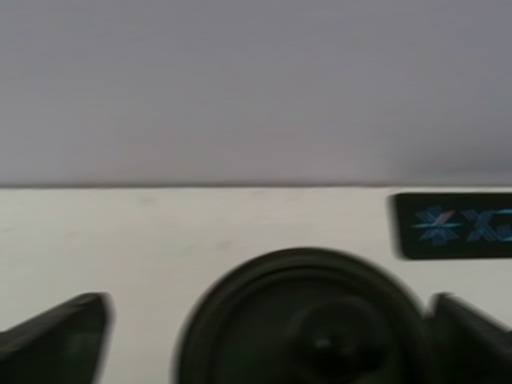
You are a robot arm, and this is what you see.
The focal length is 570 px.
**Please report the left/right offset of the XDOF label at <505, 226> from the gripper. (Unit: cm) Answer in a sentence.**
Measured sideways from the fingers, the position of the XDOF label at <505, 226> is 10.7 cm to the right.

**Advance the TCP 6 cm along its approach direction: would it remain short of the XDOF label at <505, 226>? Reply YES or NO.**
YES.

